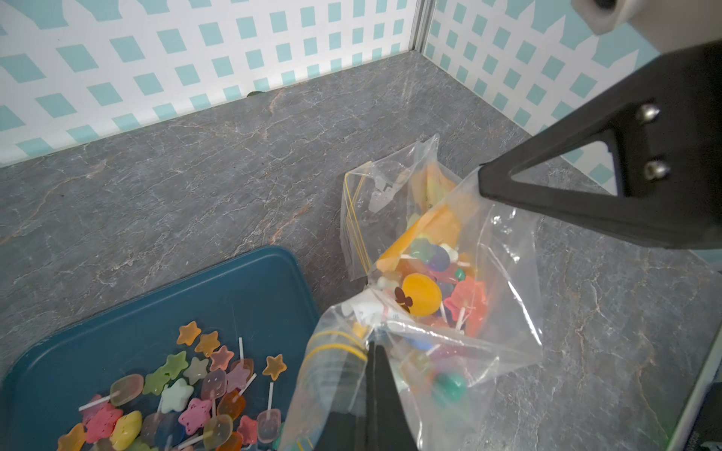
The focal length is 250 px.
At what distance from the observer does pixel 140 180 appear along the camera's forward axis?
361 millimetres

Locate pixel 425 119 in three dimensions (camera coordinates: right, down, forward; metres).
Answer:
(0.119, -0.182, 0.498)

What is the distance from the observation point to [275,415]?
22.7 centimetres

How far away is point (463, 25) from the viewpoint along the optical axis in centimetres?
57.3

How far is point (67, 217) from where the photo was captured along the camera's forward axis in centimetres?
32.2

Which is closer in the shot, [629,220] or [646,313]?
[629,220]

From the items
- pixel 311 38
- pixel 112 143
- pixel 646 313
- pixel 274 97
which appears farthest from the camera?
pixel 311 38

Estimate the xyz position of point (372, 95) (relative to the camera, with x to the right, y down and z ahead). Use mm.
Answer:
(16, -239, 525)

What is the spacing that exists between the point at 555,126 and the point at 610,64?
1.495ft

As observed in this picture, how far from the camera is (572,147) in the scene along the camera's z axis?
0.124 metres

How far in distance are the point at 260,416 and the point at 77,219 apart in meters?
0.333

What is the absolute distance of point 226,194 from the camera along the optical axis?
363 millimetres

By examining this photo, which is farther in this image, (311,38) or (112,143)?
(311,38)

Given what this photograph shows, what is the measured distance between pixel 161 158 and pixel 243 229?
0.609 ft

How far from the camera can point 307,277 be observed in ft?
1.014

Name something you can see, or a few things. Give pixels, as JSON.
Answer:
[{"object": "clear ziploc bag", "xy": [449, 311]}]

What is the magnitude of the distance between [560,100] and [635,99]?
1.599 feet

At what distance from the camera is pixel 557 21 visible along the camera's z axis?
436 millimetres
